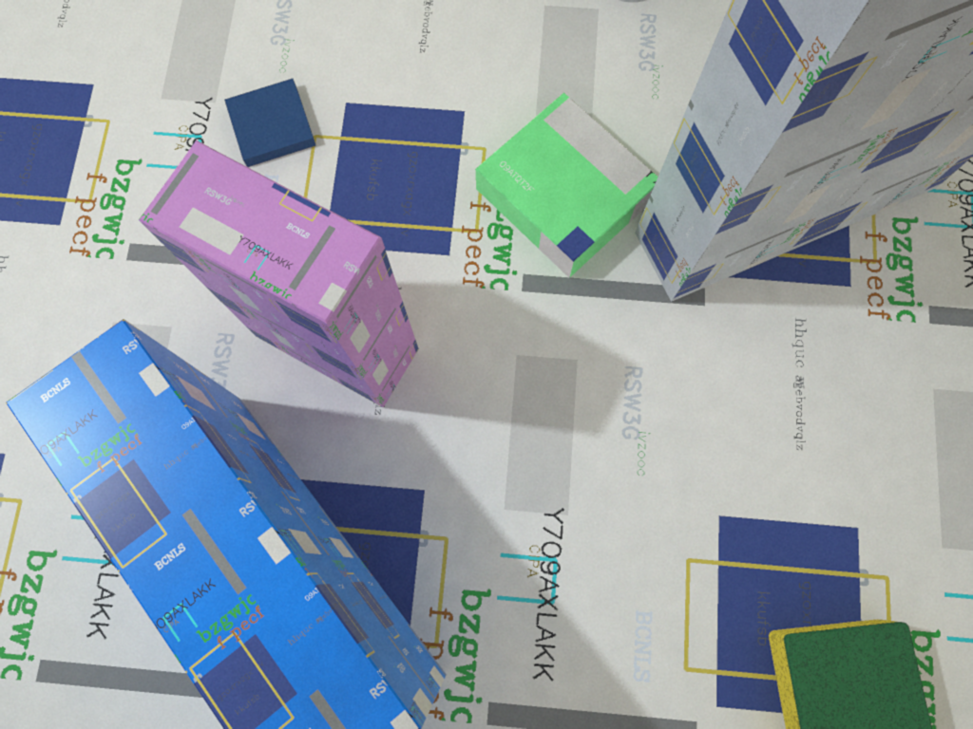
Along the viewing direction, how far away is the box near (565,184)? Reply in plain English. 0.485 metres, roughly.
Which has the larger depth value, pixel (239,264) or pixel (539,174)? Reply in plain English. Pixel (539,174) is farther.
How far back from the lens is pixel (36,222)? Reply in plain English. Close to 0.512 metres.
